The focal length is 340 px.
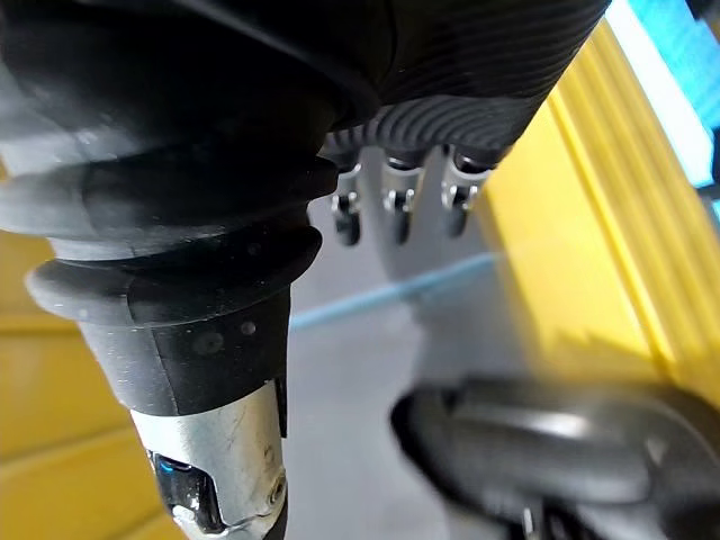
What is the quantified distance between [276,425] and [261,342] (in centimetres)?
3.2

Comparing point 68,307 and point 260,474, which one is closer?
point 68,307

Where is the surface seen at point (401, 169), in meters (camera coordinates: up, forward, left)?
(0.056, 0.167, -0.024)

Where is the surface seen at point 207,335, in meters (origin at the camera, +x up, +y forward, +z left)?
(-0.011, 0.071, 0.030)

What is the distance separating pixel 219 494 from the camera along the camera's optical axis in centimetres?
9.3

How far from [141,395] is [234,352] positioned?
0.022 m

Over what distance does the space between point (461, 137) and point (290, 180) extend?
0.229 ft

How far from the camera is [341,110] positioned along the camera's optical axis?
6.7 centimetres

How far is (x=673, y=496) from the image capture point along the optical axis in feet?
0.654

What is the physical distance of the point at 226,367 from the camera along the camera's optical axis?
0.077 m

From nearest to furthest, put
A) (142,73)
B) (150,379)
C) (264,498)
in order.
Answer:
1. (142,73)
2. (150,379)
3. (264,498)

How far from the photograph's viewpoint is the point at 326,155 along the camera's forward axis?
0.117 meters

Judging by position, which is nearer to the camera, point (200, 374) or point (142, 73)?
point (142, 73)

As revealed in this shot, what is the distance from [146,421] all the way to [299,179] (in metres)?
0.067

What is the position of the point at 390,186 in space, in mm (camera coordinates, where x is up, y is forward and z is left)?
(52, 180, -21)

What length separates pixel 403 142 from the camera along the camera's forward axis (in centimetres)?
10.8

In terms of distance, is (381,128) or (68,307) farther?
(381,128)

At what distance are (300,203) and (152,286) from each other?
3.1cm

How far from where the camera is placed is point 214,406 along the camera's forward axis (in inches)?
3.18

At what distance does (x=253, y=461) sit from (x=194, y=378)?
35 mm

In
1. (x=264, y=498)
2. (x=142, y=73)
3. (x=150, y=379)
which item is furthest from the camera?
(x=264, y=498)

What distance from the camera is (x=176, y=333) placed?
6.8cm

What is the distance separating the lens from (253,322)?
76 millimetres
